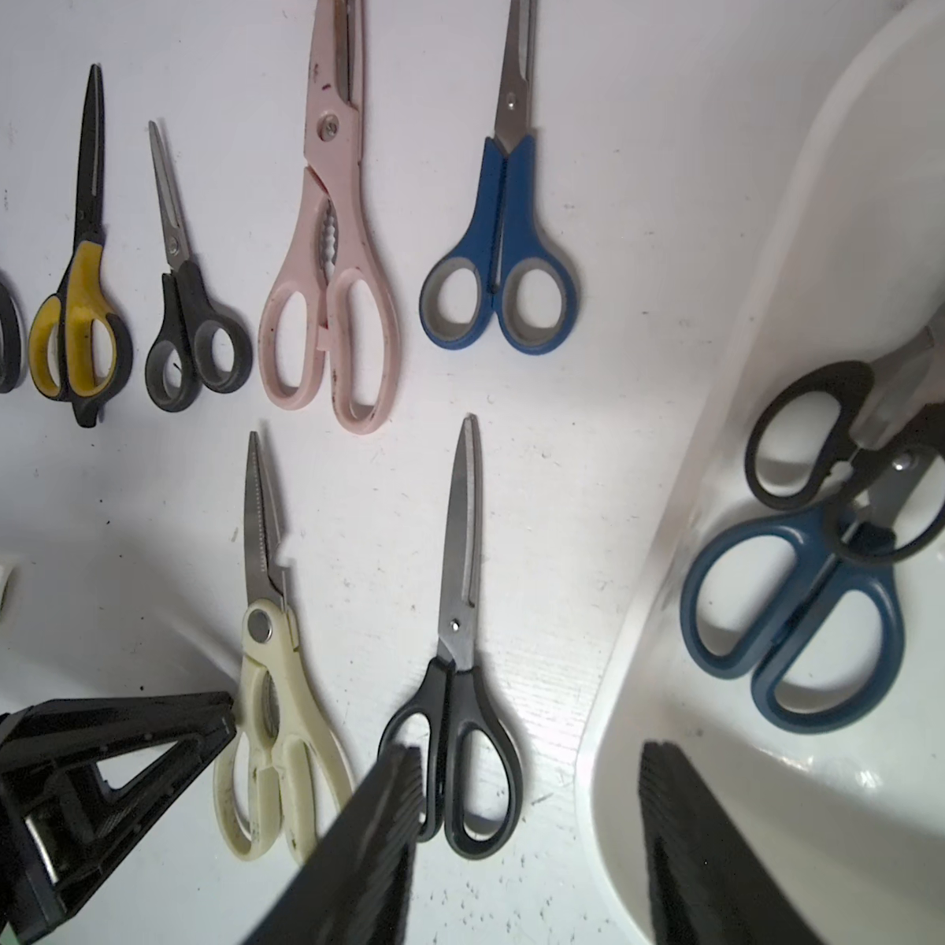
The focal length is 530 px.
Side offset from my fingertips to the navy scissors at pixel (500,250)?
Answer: The off-center distance of the navy scissors at pixel (500,250) from the gripper centerline is 1.0cm left.
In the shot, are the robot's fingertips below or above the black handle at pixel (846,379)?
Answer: The robot's fingertips appear below the black handle at pixel (846,379) in the shot.
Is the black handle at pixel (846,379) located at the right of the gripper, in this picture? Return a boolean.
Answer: True
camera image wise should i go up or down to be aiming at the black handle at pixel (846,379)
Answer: To point right at the black handle at pixel (846,379), the image-frame shift for the gripper is up.
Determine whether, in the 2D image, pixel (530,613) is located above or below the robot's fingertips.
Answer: Pixel (530,613) appears above the robot's fingertips in the 2D image.
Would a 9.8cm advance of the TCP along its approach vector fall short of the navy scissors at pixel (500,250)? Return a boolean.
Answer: True
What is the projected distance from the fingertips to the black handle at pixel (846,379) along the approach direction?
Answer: Moving straight along its axis, the tool tip reaches the level of the black handle at pixel (846,379) after 10.2cm.
